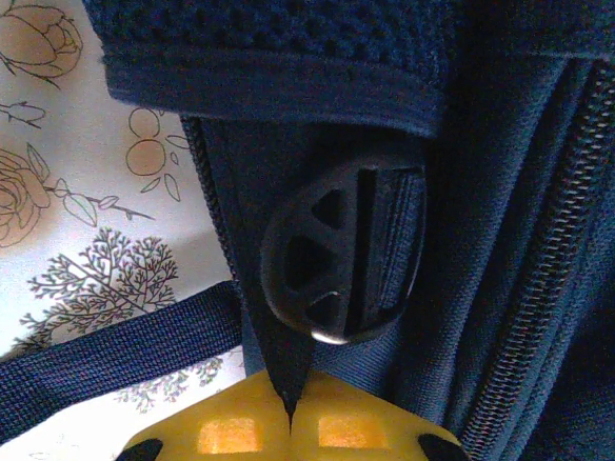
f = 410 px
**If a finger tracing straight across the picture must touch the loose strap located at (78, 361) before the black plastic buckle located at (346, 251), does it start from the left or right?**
left

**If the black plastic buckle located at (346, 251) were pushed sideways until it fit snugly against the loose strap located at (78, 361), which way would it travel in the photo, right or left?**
left

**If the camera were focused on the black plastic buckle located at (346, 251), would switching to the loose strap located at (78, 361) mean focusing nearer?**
no

